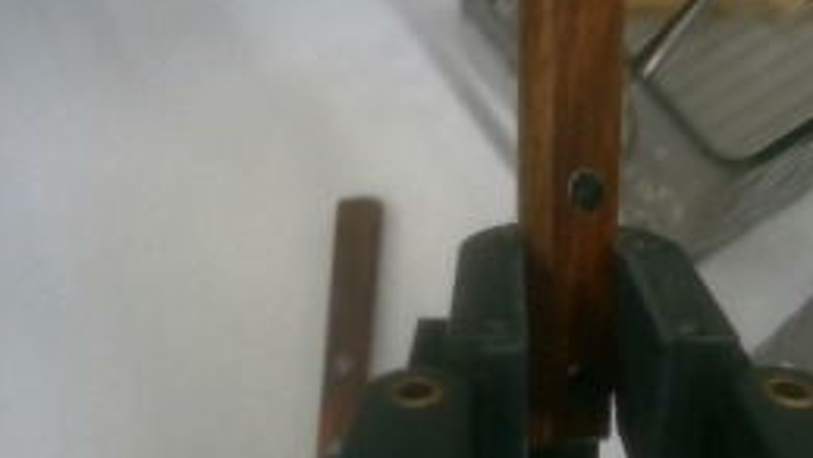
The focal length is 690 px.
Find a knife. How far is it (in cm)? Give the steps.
Position in the image: (569, 64)
Endpoints: (520, 151), (620, 152)
Apparent span = √((620 − 520)² + (152 − 151)²) = 100 px
Actual span ≈ 1.3 cm
Depth = focal length × actual span / apparent span = 690 × 1.3 / 100 = 9.0 cm
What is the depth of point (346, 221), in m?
0.249
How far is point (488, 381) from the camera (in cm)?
7.1
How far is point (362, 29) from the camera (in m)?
0.288
